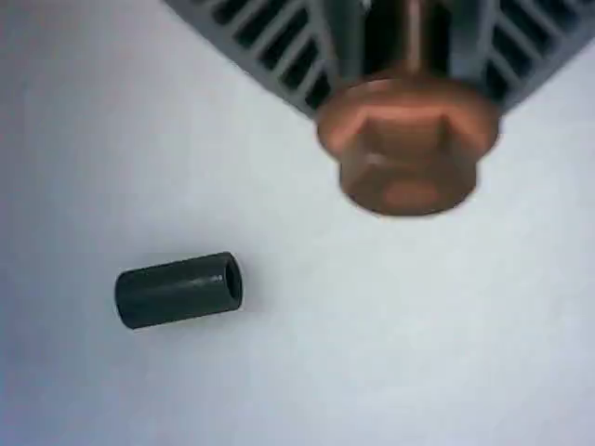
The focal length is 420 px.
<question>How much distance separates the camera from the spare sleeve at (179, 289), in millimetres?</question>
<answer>around 227 millimetres</answer>
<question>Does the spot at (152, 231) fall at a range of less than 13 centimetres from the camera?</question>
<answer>no</answer>
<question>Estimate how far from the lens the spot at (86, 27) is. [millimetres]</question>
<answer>around 273 millimetres</answer>
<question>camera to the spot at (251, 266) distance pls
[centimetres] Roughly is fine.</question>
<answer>around 27 centimetres</answer>
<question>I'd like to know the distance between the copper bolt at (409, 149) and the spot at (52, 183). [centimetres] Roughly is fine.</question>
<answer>around 26 centimetres</answer>
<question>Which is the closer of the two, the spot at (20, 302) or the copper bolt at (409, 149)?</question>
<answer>the copper bolt at (409, 149)</answer>
